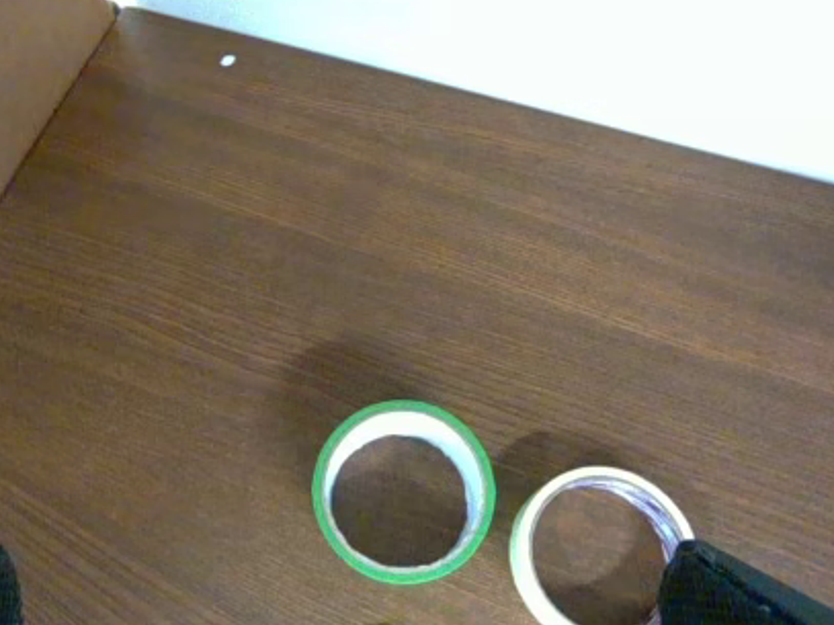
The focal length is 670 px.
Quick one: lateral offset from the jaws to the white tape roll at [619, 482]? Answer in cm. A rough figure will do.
right: 15
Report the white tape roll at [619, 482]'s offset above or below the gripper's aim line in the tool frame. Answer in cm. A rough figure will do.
down: 15
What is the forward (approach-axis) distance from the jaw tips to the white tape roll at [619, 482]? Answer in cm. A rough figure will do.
22
